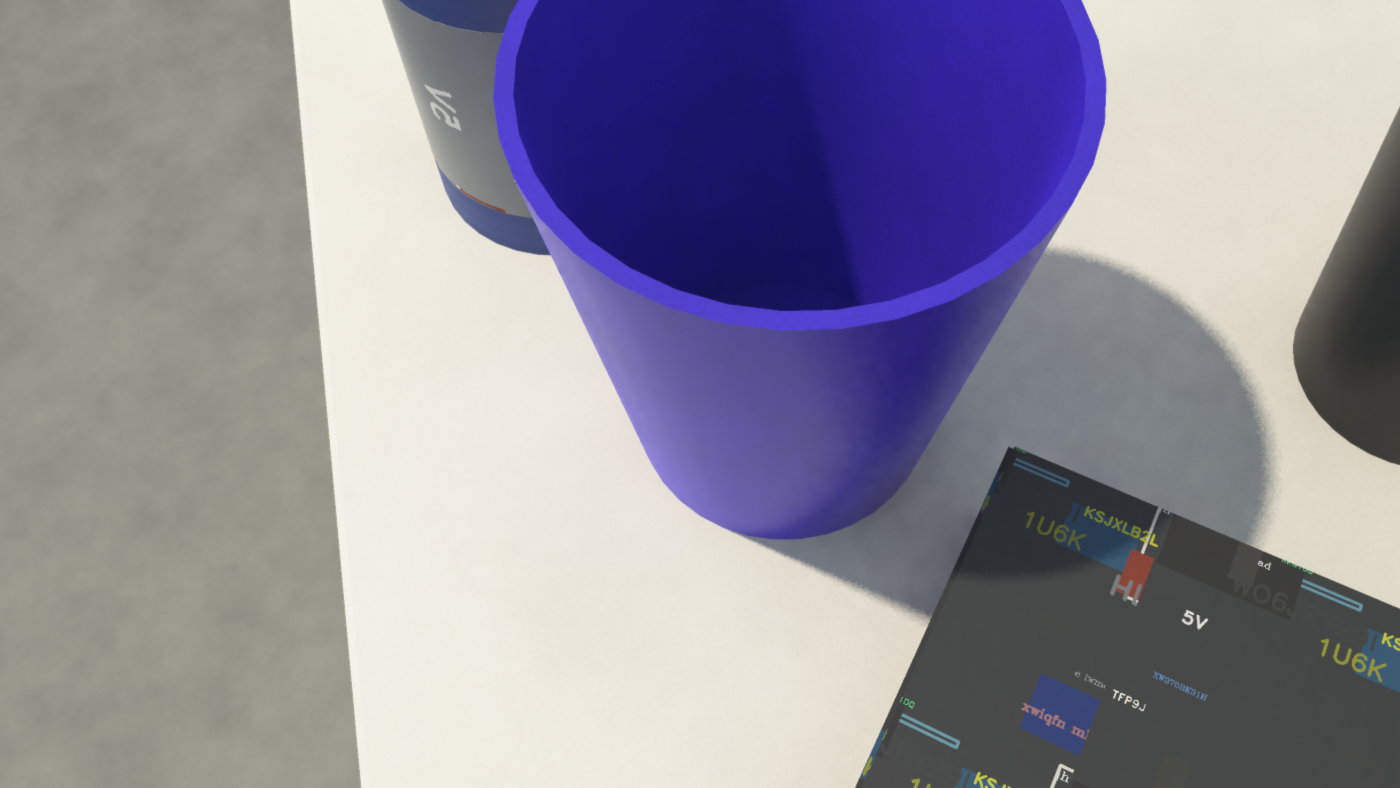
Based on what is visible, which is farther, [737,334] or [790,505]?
[790,505]

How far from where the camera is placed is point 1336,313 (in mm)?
270

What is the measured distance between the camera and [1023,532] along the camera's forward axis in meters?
0.24

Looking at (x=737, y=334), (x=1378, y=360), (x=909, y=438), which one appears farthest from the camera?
(x=1378, y=360)

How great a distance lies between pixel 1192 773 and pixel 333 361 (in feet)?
0.65

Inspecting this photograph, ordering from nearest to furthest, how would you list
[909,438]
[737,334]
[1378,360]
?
1. [737,334]
2. [909,438]
3. [1378,360]

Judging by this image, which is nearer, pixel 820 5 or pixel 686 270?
pixel 820 5

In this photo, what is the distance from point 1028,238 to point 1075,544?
3.07 inches

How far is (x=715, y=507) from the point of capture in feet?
0.89

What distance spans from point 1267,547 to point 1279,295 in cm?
6.2

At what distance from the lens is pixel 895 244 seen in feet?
0.92

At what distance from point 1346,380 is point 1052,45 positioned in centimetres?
11.2

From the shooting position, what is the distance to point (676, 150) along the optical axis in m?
0.26

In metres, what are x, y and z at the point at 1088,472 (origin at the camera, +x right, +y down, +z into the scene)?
(0.082, 0.017, 0.286)

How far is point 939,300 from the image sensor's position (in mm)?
181

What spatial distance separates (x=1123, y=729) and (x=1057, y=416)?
8.4 centimetres

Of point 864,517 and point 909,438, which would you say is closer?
point 909,438

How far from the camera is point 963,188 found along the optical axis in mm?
251

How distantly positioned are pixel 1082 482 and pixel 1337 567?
0.07 metres

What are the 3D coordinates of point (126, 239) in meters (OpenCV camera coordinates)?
(-0.453, -0.122, 1.066)

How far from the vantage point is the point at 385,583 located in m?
0.28

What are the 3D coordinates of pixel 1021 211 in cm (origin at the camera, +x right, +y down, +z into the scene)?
(5.3, -3.0, 22.4)

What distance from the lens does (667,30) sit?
24.0 cm
